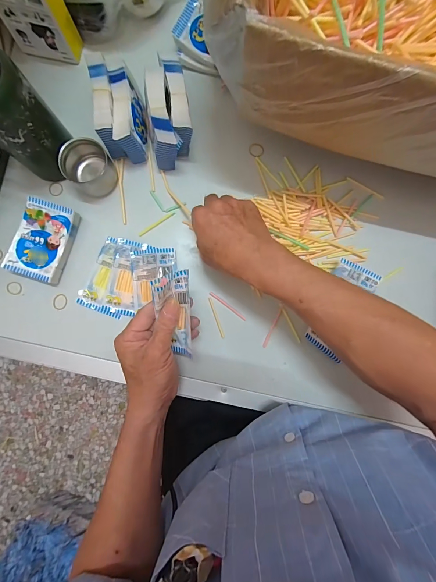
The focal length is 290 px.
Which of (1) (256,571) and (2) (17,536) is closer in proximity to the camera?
(1) (256,571)

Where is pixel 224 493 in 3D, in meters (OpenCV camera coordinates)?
(0.006, 0.173, 0.247)

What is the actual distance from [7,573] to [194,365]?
3.268 feet

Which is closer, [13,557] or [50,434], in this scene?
[13,557]

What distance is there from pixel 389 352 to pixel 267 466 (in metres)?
0.157

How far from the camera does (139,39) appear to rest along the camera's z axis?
453 millimetres

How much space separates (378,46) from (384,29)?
0.011 m

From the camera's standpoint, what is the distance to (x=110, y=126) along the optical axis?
0.360 metres

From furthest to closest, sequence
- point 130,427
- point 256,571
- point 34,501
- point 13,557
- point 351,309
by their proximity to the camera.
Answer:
1. point 34,501
2. point 13,557
3. point 130,427
4. point 351,309
5. point 256,571

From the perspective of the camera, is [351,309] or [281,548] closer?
[281,548]

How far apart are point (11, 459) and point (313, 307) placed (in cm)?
126.1

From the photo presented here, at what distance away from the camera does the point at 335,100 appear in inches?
10.42

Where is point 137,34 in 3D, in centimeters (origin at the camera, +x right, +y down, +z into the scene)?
(-12.4, -39.7, 44.7)

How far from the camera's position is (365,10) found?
0.811ft

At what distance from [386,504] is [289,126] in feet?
1.182

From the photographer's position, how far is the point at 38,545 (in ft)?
2.813

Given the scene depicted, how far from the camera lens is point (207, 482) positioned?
26.8 cm

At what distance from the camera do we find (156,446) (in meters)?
0.335

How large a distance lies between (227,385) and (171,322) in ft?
0.464

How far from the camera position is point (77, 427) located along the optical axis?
3.457 ft

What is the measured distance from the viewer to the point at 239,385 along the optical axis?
1.350 feet

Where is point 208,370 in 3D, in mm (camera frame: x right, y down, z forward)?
(-13, 113, 411)

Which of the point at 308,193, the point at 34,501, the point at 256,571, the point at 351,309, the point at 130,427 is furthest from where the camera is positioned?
the point at 34,501
